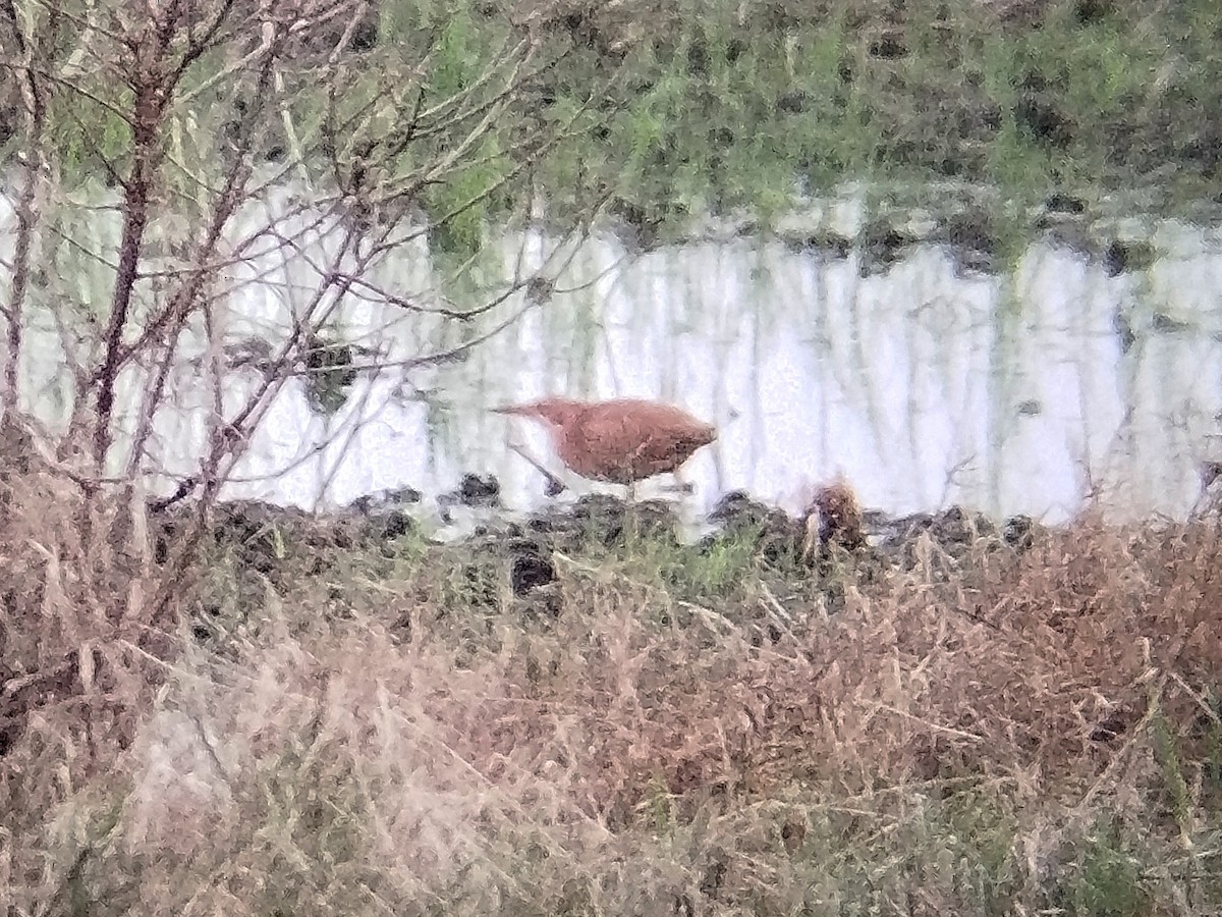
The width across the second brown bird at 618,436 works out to 0.12 m.
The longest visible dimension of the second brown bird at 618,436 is 0.33 m.
